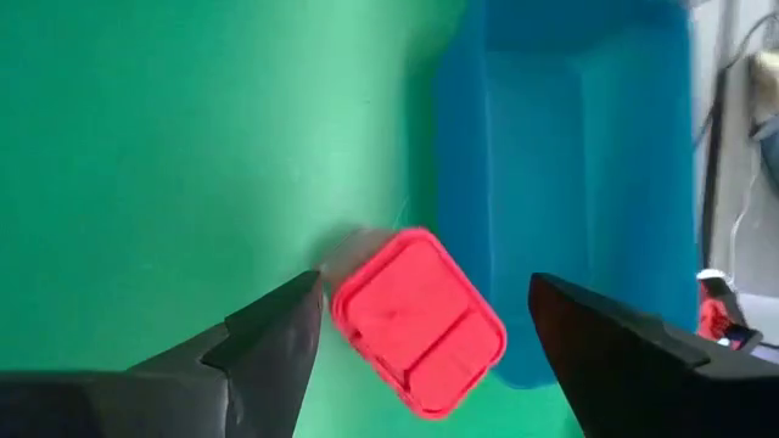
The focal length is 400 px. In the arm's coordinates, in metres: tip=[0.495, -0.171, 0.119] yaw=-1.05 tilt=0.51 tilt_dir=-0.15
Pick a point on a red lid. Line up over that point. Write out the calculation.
Red lid: at (418, 321)
Spot straight below the gripper: (399, 278)
Offset right in the image ≈ 0.007 m
Offset up in the image ≈ -0.016 m
Image right, in the arm's axes = (cos(yaw), sin(yaw)) = (cos(-1.05), sin(-1.05)) = (0.498, -0.867)
Image up, in the arm's axes = (-sin(yaw), cos(yaw)) = (0.867, 0.498)
Move = offset right × image right + offset up × image up = 0.007 × (0.498, -0.867) + (-0.016) × (0.867, 0.498) = (-0.010, -0.014) m
Goal = tip + move = (0.495, -0.171) + (-0.010, -0.014) = (0.485, -0.185) m
Distance to move = √((-0.010)² + (-0.014)²) = 0.017 m
Lined up already (within 0.02 m)? 0.017 < 0.02, so yes
